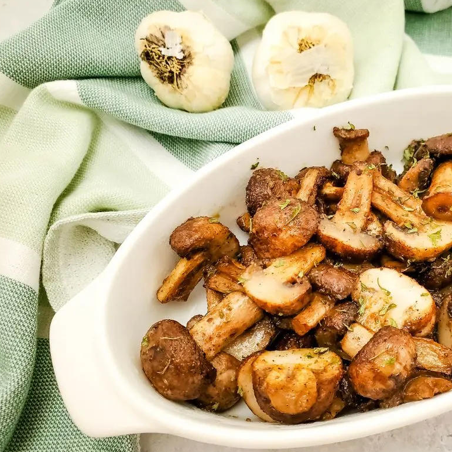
Measure the straight-line distance from the roasted mushroom located at (295,383) to pixel (189,375). A rough figure will do.
47 mm.
Could you estimate how far the cremini mushroom located at (352,219) is from the camera? A rough figure will do.
346 mm.
From where the camera stands, is the ceramic dish handle located at (87,371) or the sliced mushroom located at (413,224) closer?
The ceramic dish handle.
The roasted mushroom located at (295,383) — depth? A rough figure will do.
298 mm.
Please tell me the depth of the white oval baking dish as seen from the camera. A rough figure will do.
366 mm.
Not the pixel distance, the real one: how far is the cremini mushroom located at (352,219) from pixel (191,44)? A rough figure will do.
136 mm.
